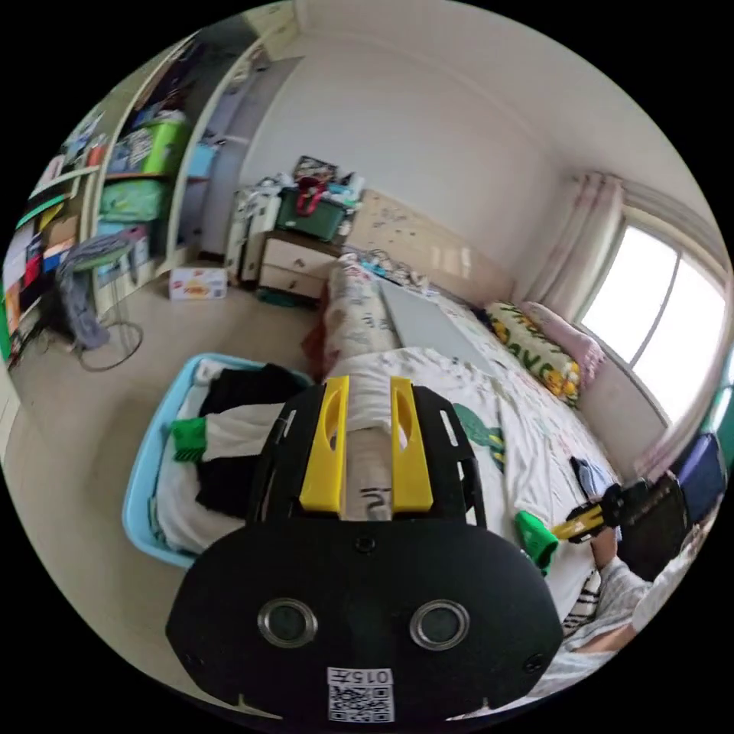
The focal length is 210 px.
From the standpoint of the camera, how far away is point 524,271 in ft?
9.255

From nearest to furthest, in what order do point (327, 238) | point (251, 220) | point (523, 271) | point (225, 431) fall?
point (225, 431)
point (251, 220)
point (327, 238)
point (523, 271)

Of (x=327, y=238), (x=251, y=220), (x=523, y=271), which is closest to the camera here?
(x=251, y=220)

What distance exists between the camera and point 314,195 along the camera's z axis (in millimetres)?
1712

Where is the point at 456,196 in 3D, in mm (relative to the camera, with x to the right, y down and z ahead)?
(1216, -2443, 2213)

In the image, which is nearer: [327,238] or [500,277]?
[327,238]

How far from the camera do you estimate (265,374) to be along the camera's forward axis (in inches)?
31.50

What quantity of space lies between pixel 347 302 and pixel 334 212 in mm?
1574

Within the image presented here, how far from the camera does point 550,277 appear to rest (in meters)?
2.339

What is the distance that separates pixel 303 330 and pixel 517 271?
3609 millimetres

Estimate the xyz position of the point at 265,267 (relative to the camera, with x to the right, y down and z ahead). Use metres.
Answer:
(-1.066, -1.083, 1.896)

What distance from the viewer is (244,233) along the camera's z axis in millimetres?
1710

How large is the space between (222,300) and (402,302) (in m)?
1.801

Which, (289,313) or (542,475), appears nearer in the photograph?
(542,475)

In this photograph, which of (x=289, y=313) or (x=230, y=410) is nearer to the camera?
(x=230, y=410)

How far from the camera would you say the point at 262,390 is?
0.742 meters

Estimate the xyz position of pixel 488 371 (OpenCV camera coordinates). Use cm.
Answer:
(70.8, -1.2, 115.0)

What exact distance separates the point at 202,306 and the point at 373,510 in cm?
222.5

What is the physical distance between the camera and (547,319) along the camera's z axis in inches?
79.15

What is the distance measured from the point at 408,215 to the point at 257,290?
6.999 feet

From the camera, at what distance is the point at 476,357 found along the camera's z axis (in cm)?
123.2

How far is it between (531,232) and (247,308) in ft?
14.046

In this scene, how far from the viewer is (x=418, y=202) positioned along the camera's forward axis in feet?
7.490
